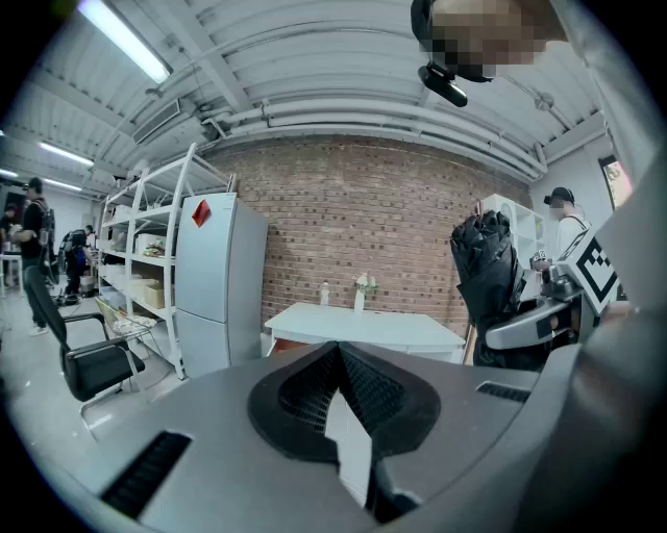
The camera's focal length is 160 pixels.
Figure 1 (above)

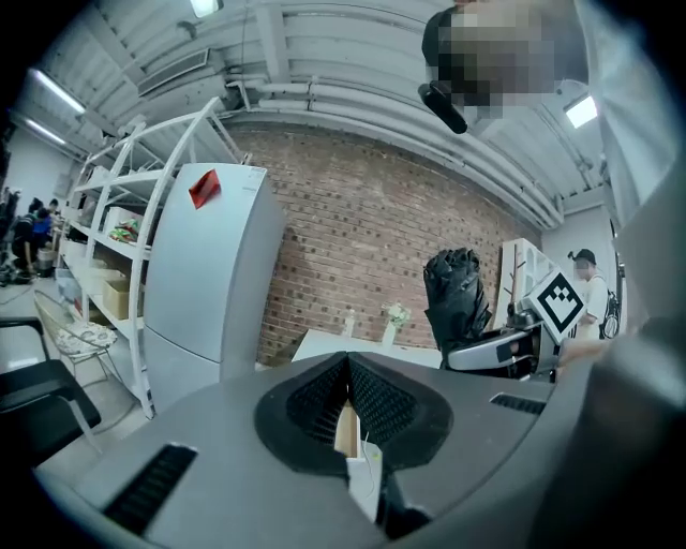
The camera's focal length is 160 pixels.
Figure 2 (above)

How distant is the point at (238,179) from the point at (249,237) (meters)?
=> ~0.25 meters
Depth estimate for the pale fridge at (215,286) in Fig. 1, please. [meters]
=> ~0.85 meters
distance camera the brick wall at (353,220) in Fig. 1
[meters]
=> ~1.39 meters
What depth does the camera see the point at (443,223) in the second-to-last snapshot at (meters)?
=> ~1.34 meters
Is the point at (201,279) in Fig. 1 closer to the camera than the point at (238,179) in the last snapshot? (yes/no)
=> No
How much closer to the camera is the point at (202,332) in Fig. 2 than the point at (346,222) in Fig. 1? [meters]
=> 0.88 meters
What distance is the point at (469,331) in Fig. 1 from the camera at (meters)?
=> ~1.28 meters
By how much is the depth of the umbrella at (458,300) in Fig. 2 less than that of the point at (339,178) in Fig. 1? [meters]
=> 1.22 meters
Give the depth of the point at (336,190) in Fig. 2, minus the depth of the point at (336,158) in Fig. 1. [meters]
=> -0.20 meters
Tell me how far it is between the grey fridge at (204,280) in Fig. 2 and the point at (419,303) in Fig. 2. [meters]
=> ~1.38 meters
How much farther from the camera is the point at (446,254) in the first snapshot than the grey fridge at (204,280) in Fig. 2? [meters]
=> 0.82 meters
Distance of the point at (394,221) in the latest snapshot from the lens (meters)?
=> ~1.25 meters
